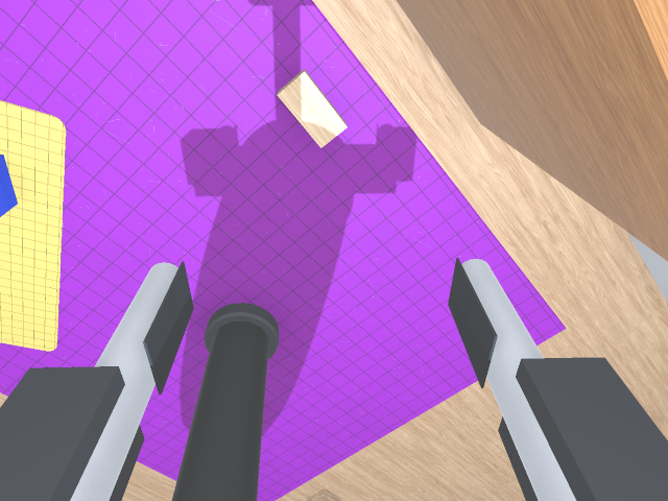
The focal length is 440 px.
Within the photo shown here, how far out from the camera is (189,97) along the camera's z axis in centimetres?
40.8

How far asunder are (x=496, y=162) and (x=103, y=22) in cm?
106.0

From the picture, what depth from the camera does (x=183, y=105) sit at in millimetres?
412

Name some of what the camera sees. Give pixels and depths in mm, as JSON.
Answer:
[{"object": "block", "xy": [312, 109], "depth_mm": 405}]

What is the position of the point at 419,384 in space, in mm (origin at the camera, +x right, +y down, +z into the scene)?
(122, 192, 626)

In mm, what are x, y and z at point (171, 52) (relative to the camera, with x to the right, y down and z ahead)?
(-144, -175, 388)

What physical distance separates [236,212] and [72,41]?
0.207 metres

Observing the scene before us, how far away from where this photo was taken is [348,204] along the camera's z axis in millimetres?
474

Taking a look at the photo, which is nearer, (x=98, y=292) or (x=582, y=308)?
(x=98, y=292)

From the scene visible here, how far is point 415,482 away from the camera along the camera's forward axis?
6.461 feet

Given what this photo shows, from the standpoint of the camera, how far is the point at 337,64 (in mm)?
402

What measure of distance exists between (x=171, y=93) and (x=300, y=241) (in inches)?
7.75

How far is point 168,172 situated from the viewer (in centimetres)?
44.3

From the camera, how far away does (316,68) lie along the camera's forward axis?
15.85 inches

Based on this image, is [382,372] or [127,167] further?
[382,372]

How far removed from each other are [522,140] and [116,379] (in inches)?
34.35

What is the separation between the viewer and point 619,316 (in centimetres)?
153.8

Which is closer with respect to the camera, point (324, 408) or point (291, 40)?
point (291, 40)
